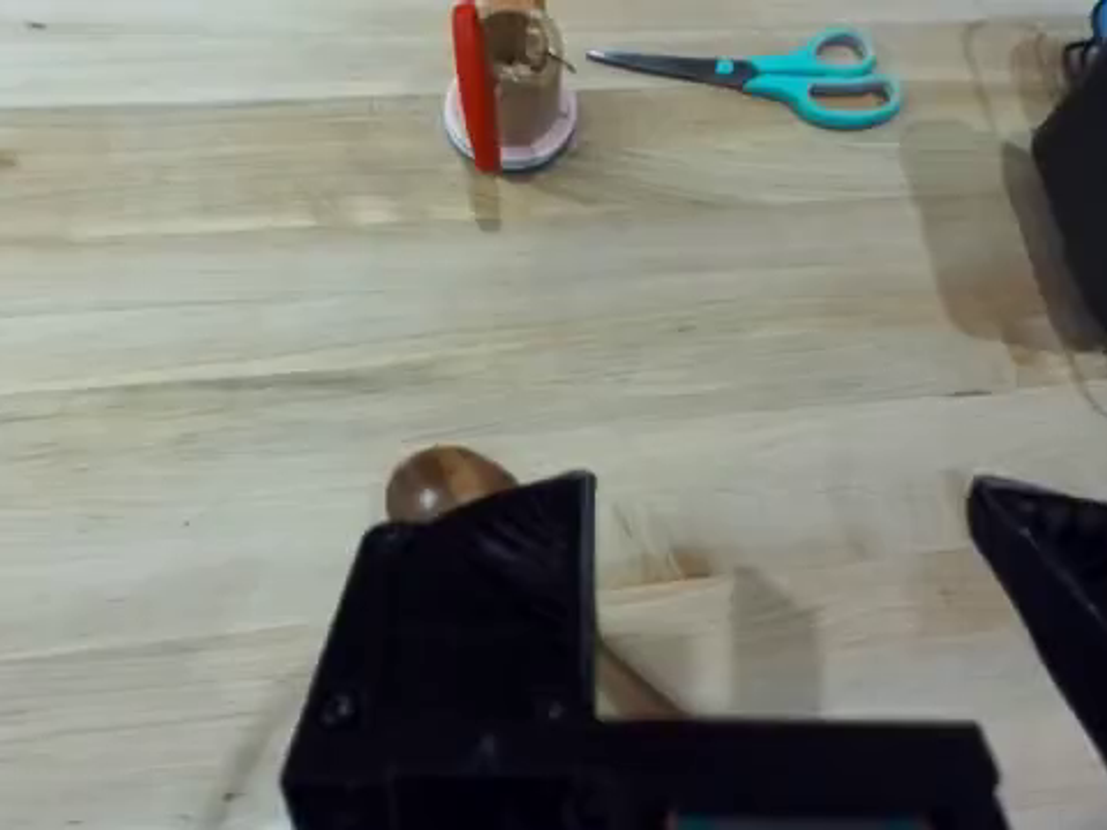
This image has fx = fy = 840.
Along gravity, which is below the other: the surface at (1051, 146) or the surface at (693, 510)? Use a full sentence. Of the surface at (1051, 146) and the surface at (693, 510), the surface at (693, 510) is lower.
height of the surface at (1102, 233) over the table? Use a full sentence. The surface at (1102, 233) is 6.6 cm above the table.
